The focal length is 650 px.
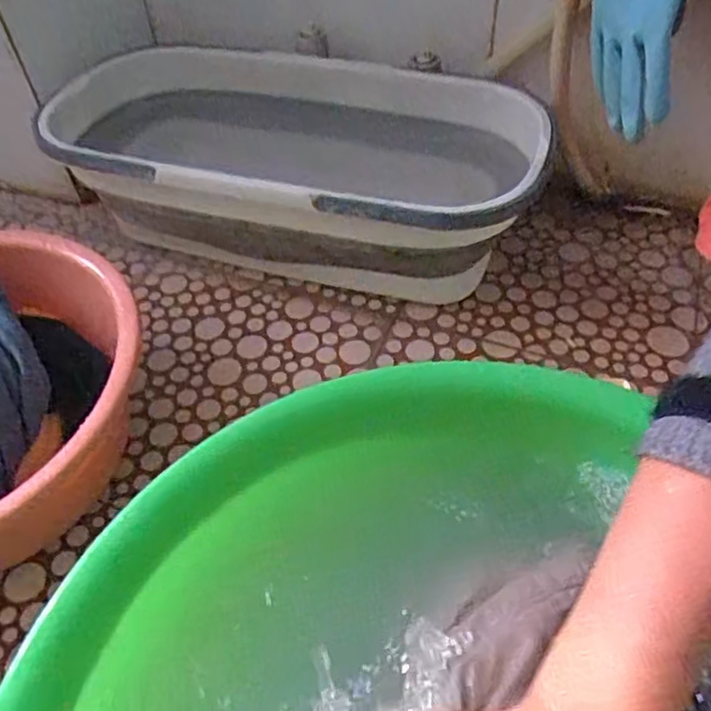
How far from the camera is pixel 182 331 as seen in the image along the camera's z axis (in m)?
0.72

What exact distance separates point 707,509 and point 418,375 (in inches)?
8.44

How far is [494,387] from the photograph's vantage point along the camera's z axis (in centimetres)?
44.9

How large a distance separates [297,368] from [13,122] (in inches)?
21.90

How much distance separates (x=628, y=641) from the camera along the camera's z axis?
253mm

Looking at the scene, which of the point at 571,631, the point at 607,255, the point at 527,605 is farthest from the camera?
the point at 607,255

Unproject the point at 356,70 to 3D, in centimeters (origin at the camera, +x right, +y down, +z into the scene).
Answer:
(0.2, -34.0, 77.4)

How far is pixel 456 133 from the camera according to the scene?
0.76m

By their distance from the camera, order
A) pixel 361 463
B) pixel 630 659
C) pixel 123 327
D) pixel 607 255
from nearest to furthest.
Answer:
pixel 630 659
pixel 361 463
pixel 123 327
pixel 607 255

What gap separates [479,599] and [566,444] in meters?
0.12

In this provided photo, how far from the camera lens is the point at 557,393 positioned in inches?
17.56

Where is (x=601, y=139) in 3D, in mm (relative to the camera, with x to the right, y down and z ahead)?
(298, -261, 786)

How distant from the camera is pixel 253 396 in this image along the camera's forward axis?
0.66 m

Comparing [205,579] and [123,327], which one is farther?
[123,327]

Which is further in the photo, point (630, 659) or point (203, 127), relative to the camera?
point (203, 127)

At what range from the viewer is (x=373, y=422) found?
0.44 m

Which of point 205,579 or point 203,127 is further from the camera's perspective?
point 203,127

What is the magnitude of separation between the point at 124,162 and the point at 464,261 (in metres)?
0.35

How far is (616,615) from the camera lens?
26.4 centimetres

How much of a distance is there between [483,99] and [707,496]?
579 millimetres

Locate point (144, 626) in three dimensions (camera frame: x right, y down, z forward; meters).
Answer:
(-0.121, 0.155, 0.371)

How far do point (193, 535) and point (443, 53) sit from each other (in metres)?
0.66

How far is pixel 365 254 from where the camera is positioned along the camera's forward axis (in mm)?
644
